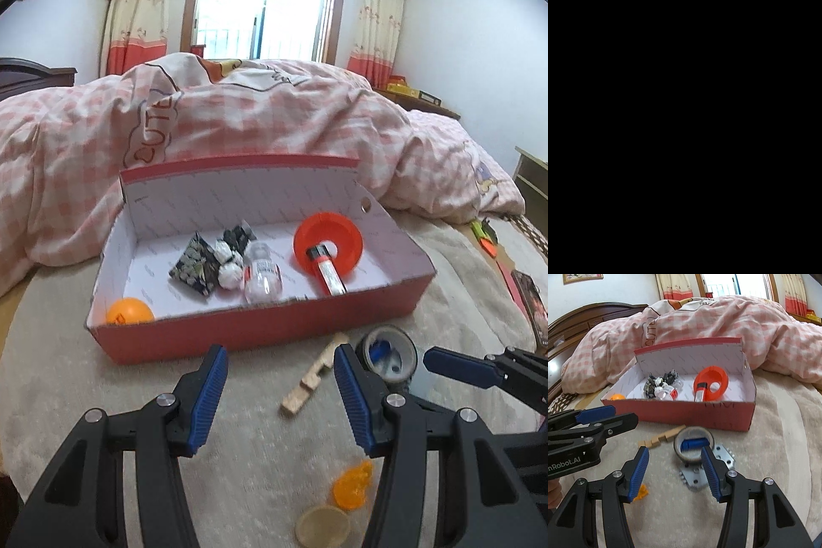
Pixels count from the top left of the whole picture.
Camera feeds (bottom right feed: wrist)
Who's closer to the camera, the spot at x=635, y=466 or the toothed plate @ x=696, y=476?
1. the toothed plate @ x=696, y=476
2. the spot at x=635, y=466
2
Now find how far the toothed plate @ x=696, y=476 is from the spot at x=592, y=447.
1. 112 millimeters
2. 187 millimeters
1
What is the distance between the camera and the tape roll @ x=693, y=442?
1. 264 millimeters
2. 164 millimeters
2
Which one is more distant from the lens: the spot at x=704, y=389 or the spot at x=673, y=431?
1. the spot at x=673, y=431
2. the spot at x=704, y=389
2
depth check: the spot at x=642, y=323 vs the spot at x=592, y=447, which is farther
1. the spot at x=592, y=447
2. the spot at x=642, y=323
2
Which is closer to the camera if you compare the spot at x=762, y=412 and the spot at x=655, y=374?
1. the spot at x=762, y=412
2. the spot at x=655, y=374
1
